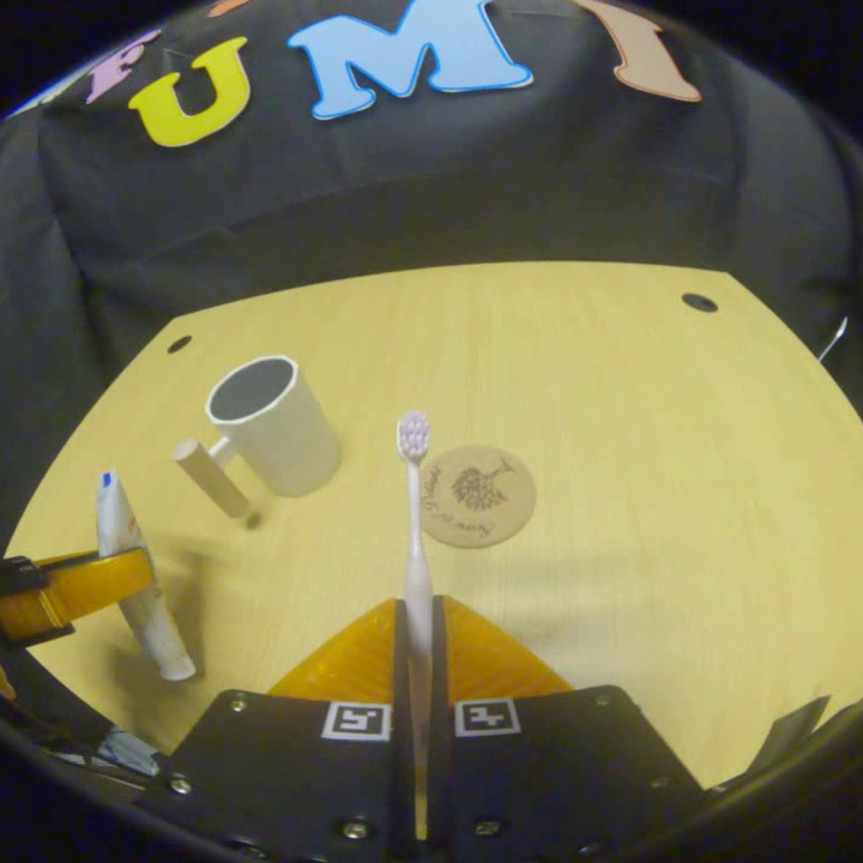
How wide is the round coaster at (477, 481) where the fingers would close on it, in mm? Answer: 90 millimetres
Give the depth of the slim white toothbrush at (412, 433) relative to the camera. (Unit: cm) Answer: 16.7 centimetres
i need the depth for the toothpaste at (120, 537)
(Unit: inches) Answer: 7.1 inches
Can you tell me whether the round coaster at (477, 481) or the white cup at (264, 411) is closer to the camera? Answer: the white cup
